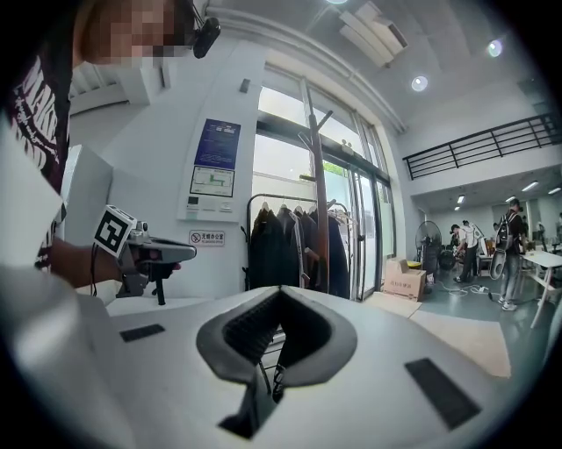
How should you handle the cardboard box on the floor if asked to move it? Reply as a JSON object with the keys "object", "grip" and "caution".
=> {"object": "cardboard box", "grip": "support it from underneath or hold opposite sides", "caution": "avoid pulling on the flaps and check how heavy it is first"}
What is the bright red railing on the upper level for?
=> The railing is black, not red; it guards against falls.
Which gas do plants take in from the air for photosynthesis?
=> Carbon dioxide.
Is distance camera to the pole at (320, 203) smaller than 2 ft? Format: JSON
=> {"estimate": true}
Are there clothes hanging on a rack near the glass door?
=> Yes, dark clothes.
